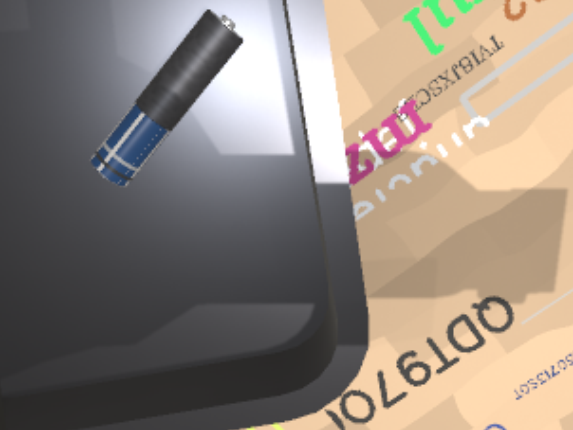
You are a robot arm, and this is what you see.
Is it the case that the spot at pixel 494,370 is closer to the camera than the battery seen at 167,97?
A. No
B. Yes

A.

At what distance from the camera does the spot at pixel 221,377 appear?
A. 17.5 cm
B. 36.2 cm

A.

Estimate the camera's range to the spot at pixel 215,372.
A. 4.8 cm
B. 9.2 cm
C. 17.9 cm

C.

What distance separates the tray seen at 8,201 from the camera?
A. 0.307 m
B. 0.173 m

B.

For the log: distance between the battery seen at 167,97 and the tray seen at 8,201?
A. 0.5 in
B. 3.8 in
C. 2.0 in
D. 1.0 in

C.

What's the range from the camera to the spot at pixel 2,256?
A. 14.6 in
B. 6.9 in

B.

